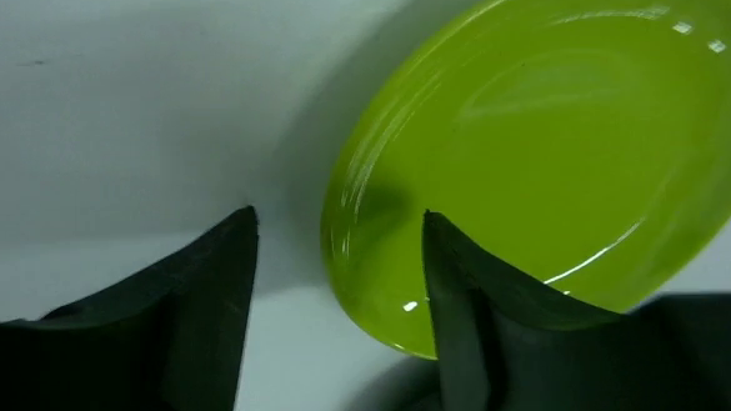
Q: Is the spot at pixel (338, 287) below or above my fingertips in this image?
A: Below.
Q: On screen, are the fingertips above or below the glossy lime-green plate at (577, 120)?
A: Below.
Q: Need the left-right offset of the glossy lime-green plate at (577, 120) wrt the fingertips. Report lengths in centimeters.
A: Right by 7.3 centimetres.
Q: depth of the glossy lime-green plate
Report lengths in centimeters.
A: 15.1 centimetres.
